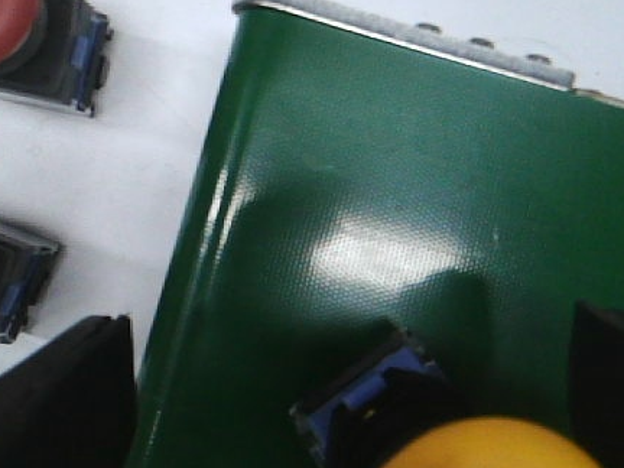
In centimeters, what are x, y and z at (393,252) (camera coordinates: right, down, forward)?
(1.9, 0.4, 16.1)

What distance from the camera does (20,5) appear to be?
6.01 inches

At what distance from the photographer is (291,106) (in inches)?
6.26

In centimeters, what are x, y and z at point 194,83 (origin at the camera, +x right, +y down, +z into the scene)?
(-3.8, -4.9, 22.8)

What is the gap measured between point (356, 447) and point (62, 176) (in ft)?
0.489

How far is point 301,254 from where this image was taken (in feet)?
0.524

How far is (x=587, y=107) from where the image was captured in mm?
162

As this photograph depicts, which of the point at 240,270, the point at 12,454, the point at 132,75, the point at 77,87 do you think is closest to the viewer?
the point at 12,454

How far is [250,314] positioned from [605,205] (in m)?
0.086

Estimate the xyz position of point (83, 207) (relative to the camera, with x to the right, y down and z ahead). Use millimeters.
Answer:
(-71, -9, 226)

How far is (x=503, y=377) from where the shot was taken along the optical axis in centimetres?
16.2

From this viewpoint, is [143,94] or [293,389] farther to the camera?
[143,94]

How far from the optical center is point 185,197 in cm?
22.7

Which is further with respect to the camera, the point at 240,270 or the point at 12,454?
the point at 240,270

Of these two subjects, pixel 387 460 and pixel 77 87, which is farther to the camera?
pixel 77 87

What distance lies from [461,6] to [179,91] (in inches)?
3.84

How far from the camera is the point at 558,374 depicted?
0.163m

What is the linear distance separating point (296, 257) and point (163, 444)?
4.9cm

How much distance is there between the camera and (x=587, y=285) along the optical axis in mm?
163

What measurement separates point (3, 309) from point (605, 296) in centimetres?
15.3

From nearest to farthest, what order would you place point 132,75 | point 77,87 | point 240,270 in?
point 240,270 < point 77,87 < point 132,75

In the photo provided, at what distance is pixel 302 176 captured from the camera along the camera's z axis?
0.523 feet

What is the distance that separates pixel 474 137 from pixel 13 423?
115 mm
